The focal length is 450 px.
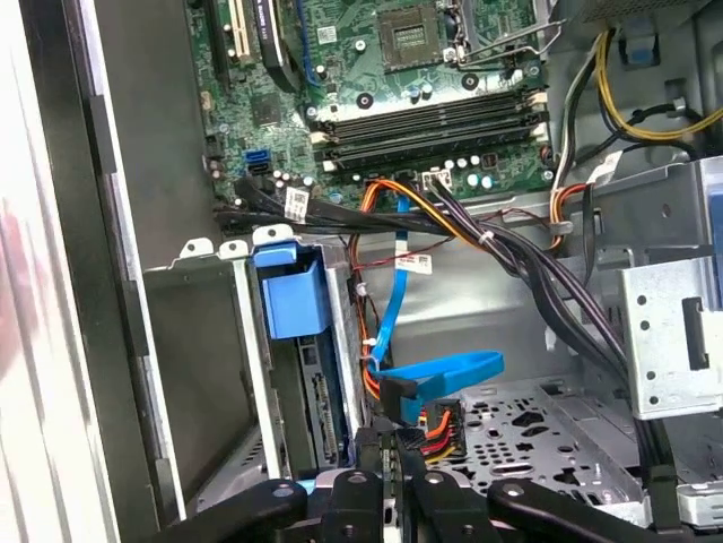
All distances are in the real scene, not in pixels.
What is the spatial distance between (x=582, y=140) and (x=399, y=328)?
188mm

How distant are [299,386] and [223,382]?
0.405 ft

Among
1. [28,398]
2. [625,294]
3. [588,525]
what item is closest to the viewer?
[588,525]

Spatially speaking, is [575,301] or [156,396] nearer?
[156,396]

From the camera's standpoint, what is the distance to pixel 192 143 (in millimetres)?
301

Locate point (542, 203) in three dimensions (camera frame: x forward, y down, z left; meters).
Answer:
(0.320, -0.052, -0.132)

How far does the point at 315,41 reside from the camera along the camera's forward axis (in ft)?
1.052

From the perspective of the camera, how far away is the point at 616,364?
0.208 m

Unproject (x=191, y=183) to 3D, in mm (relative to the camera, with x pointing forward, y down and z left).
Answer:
(289, -60, 108)

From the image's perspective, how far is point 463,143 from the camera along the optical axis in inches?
11.72

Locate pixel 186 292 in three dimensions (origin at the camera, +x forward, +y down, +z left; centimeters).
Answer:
(26.9, 1.0, 10.3)

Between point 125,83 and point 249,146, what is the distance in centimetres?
11.0

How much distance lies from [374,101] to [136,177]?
0.175 meters

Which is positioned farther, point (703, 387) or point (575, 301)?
point (575, 301)

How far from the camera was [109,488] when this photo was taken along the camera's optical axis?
184 millimetres

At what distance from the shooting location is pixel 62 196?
0.178 meters

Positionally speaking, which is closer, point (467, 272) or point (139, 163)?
point (139, 163)

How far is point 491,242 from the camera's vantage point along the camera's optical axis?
260 millimetres

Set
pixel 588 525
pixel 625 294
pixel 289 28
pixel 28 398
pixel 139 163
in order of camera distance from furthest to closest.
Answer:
1. pixel 28 398
2. pixel 289 28
3. pixel 139 163
4. pixel 625 294
5. pixel 588 525

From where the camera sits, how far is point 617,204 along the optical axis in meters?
0.232

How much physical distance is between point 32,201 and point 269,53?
0.837ft

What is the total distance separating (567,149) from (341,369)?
0.737ft

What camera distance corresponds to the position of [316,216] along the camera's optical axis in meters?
0.262
